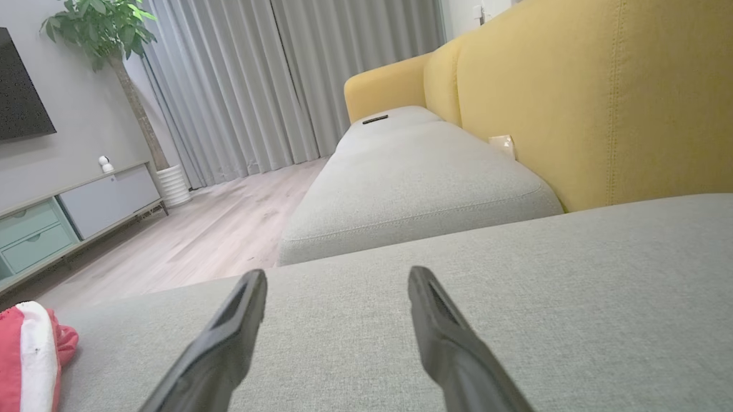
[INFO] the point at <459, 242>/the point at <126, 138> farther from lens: the point at <126, 138>
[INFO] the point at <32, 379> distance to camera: 0.271 metres
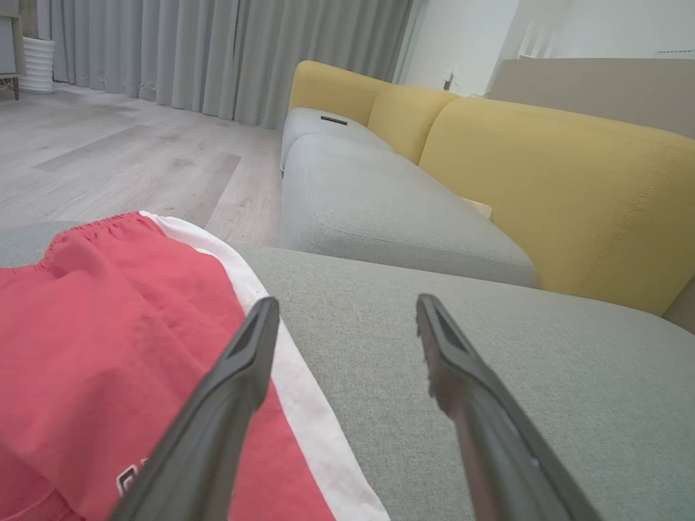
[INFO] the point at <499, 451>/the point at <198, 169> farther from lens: the point at <198, 169>
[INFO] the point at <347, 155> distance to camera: 1.196 metres
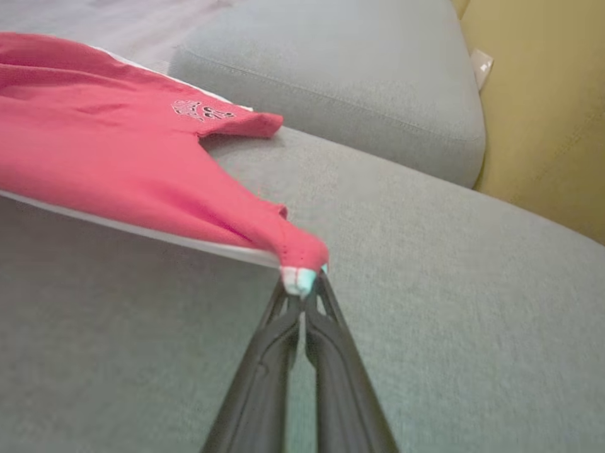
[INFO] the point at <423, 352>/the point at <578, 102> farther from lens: the point at <578, 102>
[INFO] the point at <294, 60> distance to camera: 0.513 metres
